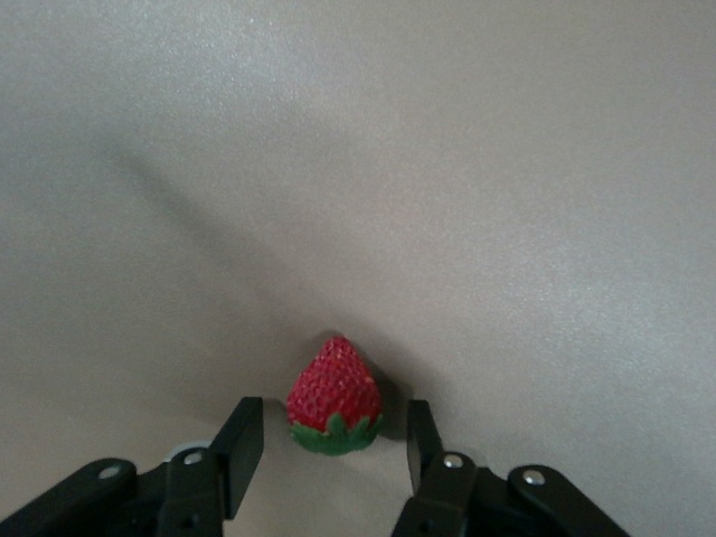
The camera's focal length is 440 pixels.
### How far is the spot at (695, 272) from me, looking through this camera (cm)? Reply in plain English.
That's 14 centimeters.

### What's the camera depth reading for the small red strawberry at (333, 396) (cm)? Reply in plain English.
13 centimeters, roughly.

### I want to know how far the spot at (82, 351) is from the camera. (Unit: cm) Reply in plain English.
The camera is 15 centimeters from the spot at (82, 351).

